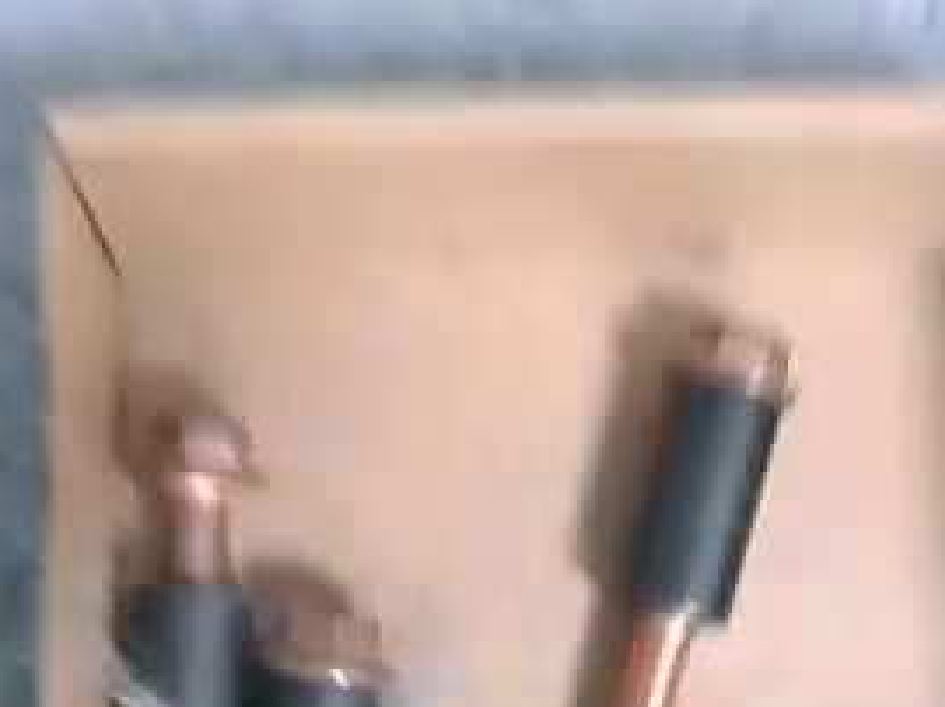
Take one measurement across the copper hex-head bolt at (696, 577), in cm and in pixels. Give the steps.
Physical size ≈ 1.6 cm
Edge pixels: (632, 559), (733, 588)
Size in the image = √((733 − 632)² + (588 − 559)²) = 105 px
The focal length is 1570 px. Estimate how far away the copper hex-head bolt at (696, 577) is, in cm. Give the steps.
Distance from the camera = focal length × physical size / size in the image = 1570 × 1.6 / 105 = 23.9 cm
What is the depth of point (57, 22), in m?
0.263
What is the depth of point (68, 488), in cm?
20.7
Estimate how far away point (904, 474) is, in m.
0.257
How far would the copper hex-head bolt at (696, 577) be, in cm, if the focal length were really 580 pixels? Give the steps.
Distance from the camera = focal length × physical size / size in the image = 580 × 1.6 / 105 = 8.8 cm
